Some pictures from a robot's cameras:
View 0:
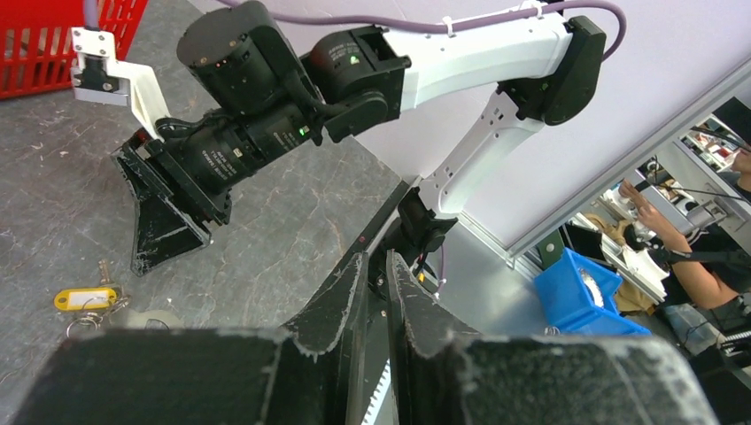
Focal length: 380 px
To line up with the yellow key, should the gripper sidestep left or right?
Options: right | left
left
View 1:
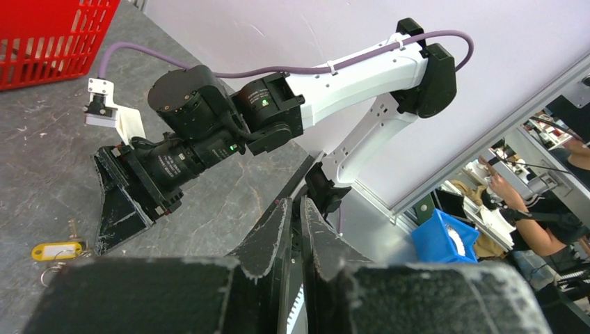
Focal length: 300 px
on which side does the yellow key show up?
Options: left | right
left
